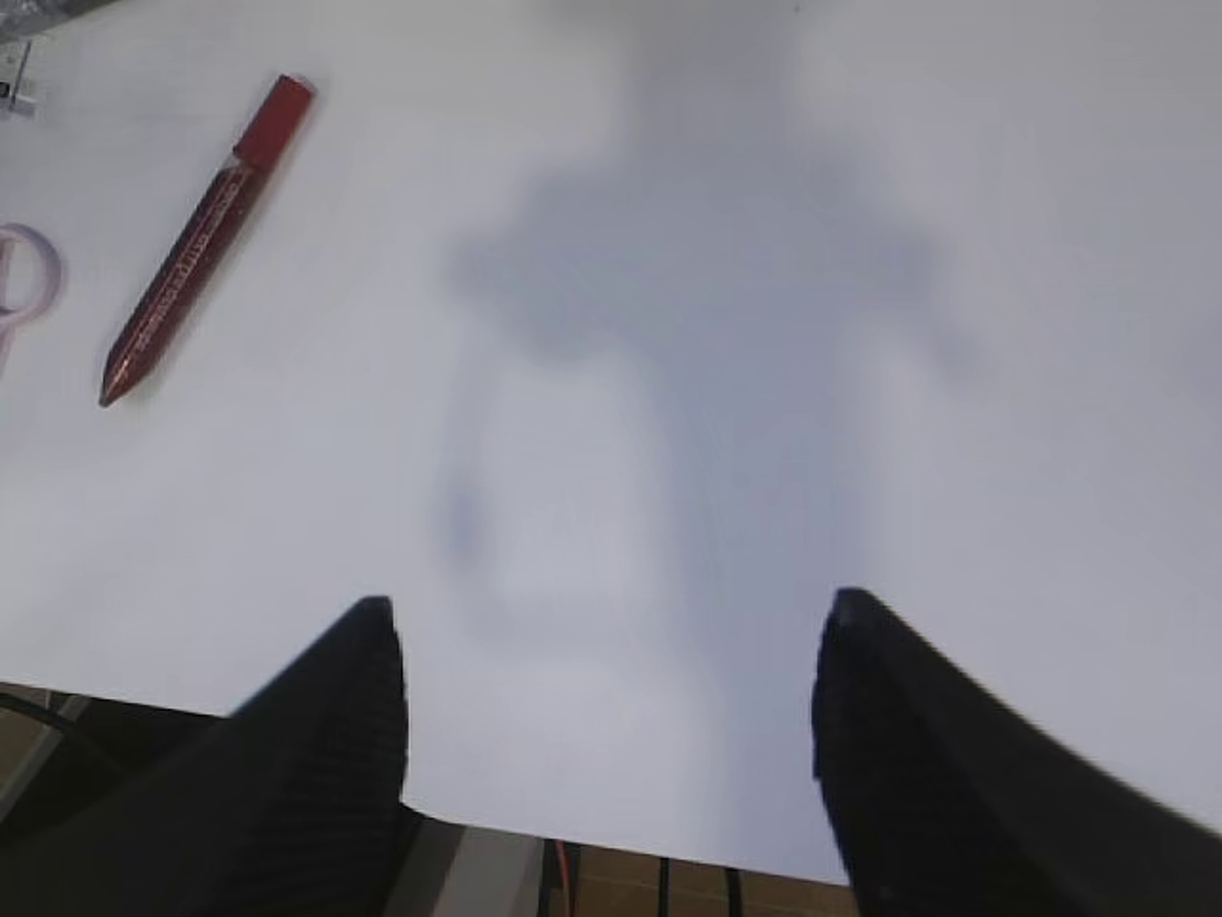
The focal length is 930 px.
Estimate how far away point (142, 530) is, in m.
0.34
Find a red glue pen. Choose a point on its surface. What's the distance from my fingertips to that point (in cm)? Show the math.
Where the fingertips would meet: at (606, 619), depth ≈ 12.1 cm
Red glue pen: at (205, 234), depth ≈ 32.3 cm
Forward = object depth - fingertip depth = 32.3 - 12.1 = 20.2 cm
Right of the fingertips ≈ -13.9 cm
Down from the fingertips ≈ -9.0 cm
Total distance = √(forward² + right² + down²) = √(20.2² + (-13.9)² + (-9.0)²) = 26.1 cm
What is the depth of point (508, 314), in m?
0.33
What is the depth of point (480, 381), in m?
0.33
